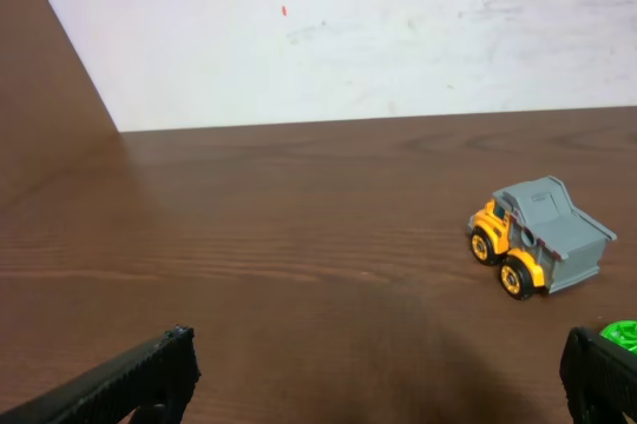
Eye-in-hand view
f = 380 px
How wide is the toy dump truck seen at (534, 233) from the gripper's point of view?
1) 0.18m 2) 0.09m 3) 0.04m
2)
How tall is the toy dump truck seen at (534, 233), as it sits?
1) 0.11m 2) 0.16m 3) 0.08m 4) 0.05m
3)
